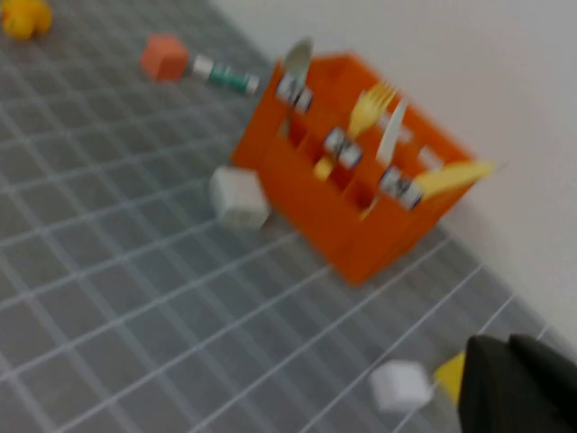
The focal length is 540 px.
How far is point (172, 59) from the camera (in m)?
0.632
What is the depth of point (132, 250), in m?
0.449
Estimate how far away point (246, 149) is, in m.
0.574
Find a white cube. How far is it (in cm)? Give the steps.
Pixel: (237, 196)
Edges: (227, 167), (248, 227)
Size in the image = √((248 - 227)² + (227 - 167)²) = 64 px
Actual size ≈ 6.4 cm
Distance = focal length · actual size / size in the image = 540 · 6.4 / 64 = 54.0 cm
